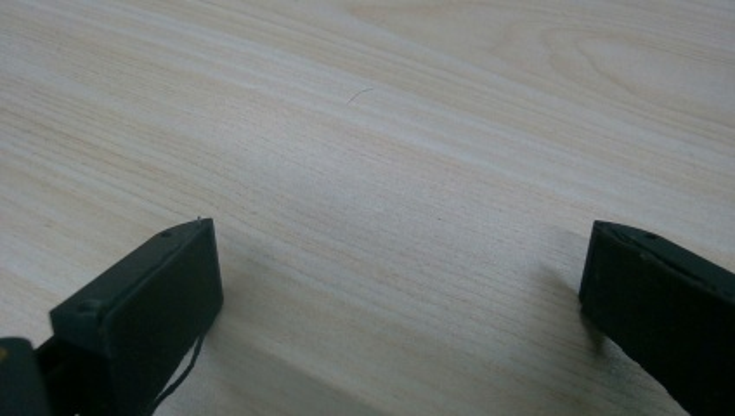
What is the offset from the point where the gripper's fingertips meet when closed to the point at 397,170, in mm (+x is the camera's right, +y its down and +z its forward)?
(1, -18, 3)

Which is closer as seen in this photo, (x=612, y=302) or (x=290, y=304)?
(x=612, y=302)

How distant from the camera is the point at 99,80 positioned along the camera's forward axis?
0.431 ft

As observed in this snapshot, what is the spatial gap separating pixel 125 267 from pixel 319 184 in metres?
0.059

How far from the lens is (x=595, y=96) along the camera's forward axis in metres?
0.129

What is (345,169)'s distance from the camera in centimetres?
11.5

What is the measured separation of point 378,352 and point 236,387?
3.4cm

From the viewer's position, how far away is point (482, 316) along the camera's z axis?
96 millimetres

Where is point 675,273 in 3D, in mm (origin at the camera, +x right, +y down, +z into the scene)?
(52, 11, 63)

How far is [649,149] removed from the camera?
0.119 meters

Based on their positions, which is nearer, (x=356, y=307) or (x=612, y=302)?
(x=612, y=302)

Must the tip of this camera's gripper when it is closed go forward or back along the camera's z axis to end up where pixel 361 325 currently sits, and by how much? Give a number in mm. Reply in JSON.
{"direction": "back", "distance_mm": 18}

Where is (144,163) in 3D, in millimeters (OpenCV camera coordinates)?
(-69, -14, 116)

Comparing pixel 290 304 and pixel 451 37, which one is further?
pixel 451 37

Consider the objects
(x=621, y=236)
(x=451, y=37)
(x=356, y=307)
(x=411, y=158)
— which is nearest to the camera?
(x=621, y=236)

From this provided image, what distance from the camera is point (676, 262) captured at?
65 mm

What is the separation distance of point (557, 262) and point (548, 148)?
38 millimetres

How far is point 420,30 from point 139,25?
108mm

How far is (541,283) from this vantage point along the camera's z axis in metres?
0.100

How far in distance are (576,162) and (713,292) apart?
6.6cm

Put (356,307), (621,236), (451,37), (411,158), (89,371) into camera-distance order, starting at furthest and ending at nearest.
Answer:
1. (451,37)
2. (411,158)
3. (356,307)
4. (621,236)
5. (89,371)

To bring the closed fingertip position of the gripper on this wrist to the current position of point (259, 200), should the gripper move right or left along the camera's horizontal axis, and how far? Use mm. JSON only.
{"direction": "left", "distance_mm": 40}

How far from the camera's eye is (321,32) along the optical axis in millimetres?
143

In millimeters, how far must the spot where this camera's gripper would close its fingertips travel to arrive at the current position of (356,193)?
16

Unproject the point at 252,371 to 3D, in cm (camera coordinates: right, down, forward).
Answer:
(-2.7, 3.9, 9.0)

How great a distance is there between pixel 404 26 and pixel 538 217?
8.8 centimetres

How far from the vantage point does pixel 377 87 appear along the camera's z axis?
0.130 metres
